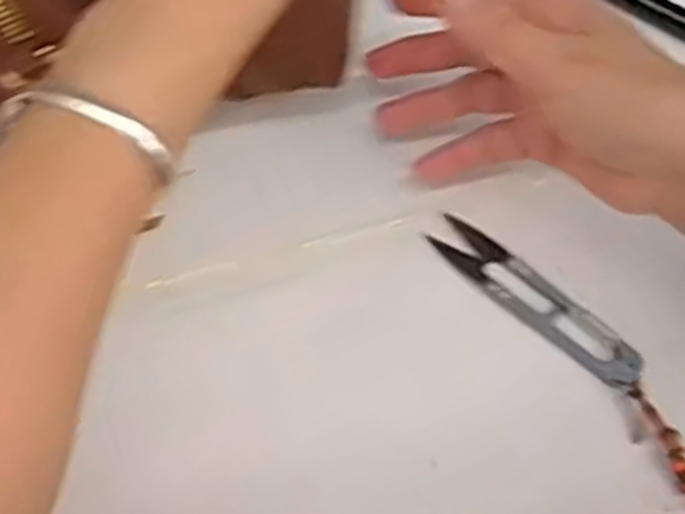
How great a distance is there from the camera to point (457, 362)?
0.416 metres

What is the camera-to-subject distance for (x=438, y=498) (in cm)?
39.0

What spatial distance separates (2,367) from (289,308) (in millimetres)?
180

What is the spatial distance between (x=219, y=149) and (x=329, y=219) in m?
0.059

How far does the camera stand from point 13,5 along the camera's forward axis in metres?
0.349

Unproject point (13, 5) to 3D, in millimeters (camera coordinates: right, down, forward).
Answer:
(-119, -91, 349)

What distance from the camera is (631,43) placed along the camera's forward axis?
378 mm

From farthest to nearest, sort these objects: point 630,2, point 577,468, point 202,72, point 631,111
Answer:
point 630,2 > point 577,468 > point 631,111 > point 202,72

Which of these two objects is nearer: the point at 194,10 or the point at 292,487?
the point at 194,10

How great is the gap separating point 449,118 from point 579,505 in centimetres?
17.1

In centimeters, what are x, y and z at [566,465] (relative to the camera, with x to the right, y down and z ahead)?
(8.6, 8.1, 40.3)

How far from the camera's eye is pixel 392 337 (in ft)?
1.377

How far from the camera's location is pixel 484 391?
41.3 centimetres

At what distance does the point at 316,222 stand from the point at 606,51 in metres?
0.144

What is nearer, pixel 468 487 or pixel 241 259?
pixel 468 487

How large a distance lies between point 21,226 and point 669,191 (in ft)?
0.781

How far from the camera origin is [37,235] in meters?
0.264

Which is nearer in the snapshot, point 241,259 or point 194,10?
point 194,10

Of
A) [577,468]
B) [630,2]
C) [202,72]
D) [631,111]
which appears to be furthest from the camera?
[630,2]

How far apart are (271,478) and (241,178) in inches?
5.34

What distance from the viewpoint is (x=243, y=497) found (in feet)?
1.237

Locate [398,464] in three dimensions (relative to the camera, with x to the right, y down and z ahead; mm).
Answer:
(21, 80, 394)

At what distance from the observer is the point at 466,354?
419mm
